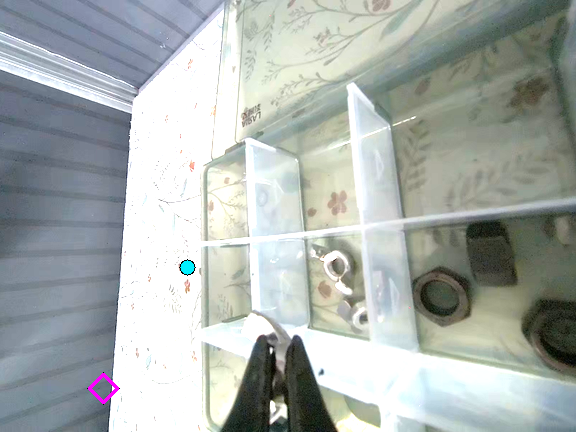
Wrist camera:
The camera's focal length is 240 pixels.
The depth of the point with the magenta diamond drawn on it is 0.547 m.
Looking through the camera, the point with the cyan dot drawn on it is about 0.319 m away.
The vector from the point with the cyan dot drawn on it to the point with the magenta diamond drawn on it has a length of 0.478 m.
